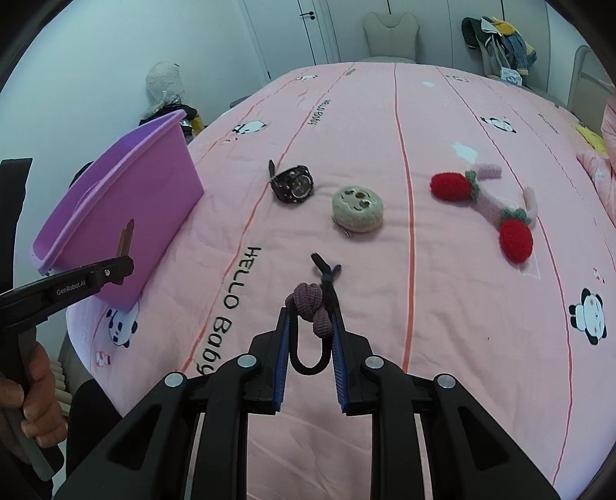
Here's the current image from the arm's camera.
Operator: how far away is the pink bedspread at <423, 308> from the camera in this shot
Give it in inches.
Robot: 9.4 in
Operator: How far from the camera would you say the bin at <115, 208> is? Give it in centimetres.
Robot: 24.4 cm
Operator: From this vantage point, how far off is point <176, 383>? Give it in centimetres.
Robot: 6.1 cm
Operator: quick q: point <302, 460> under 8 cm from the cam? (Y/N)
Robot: N
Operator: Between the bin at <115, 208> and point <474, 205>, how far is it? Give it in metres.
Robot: 0.535 m
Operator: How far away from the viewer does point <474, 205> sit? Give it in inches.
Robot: 11.8 in
